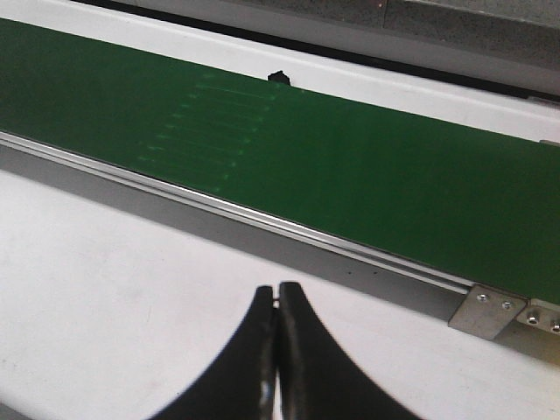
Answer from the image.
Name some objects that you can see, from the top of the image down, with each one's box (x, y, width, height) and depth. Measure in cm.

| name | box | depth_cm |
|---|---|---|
| green board | [0, 20, 560, 284] | 32.4 |
| black plastic part | [268, 71, 22, 15] | 52.4 |
| metal bracket | [449, 284, 79, 56] | 30.4 |
| metal bracket | [517, 299, 43, 36] | 27.9 |

